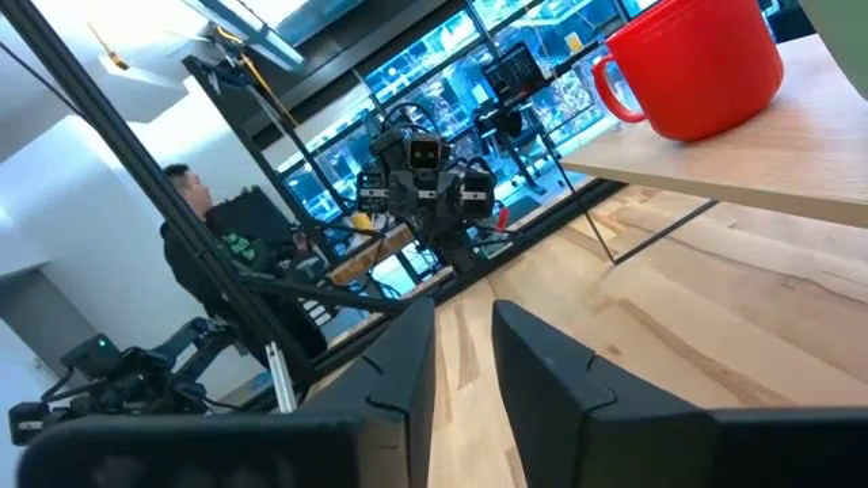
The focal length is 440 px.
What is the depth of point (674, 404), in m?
0.063
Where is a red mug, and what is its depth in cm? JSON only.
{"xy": [695, 54], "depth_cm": 26.6}
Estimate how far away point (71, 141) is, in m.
3.867
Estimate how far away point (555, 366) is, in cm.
7.3
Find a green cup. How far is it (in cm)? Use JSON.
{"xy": [842, 29], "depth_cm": 18.4}
